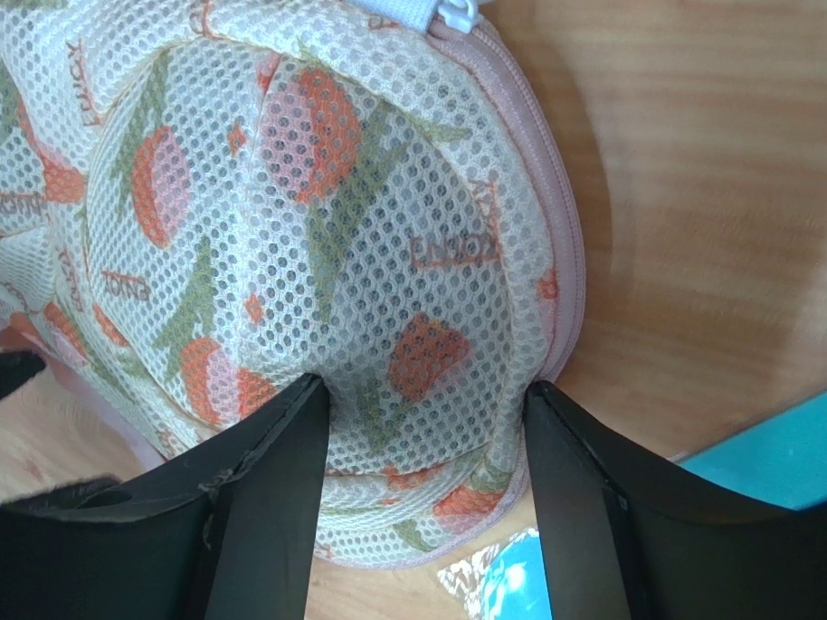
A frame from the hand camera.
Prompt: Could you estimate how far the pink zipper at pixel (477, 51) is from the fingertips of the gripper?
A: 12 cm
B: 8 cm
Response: B

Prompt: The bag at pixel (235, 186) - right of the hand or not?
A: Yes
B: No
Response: B

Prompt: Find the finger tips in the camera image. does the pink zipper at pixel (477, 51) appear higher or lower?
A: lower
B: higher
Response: B

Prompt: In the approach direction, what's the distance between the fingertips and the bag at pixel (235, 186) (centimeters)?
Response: 2 cm

